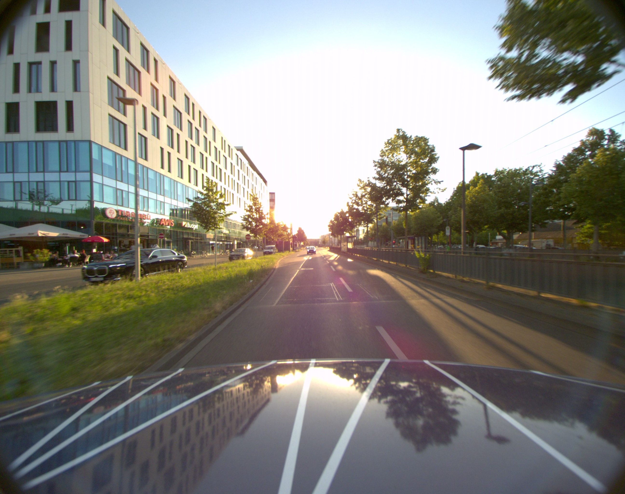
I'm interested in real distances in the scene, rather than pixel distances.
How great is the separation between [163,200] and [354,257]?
2489 centimetres

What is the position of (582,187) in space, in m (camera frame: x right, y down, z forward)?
(17.09, -3.95, 13.95)

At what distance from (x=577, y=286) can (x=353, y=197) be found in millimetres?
19380

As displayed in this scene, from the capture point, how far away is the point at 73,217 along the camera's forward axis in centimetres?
1898

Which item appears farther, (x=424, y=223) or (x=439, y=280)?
(x=424, y=223)

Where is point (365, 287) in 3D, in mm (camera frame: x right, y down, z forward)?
(1962, 1446, 8376)

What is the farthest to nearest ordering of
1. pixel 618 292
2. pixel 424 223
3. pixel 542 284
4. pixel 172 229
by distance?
pixel 424 223, pixel 172 229, pixel 542 284, pixel 618 292

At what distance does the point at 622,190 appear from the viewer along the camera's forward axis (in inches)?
477

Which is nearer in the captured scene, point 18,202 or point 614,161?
point 614,161

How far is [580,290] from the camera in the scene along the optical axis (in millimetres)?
4047

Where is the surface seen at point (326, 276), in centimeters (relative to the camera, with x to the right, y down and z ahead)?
(69, 141, 1158)

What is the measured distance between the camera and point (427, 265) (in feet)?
30.1

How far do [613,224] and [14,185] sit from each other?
3022 inches

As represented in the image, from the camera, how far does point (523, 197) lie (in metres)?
30.0

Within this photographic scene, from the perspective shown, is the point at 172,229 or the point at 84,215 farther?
the point at 172,229

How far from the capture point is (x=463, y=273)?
7.27 meters

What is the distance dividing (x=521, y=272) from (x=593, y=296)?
1.41m

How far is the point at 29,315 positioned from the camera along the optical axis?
4930 mm

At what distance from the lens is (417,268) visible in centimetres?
1066

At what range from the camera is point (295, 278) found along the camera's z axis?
11185 mm

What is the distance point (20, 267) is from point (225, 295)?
1901 cm

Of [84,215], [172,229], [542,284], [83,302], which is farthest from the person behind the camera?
[172,229]

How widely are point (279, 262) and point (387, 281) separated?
14.3 m
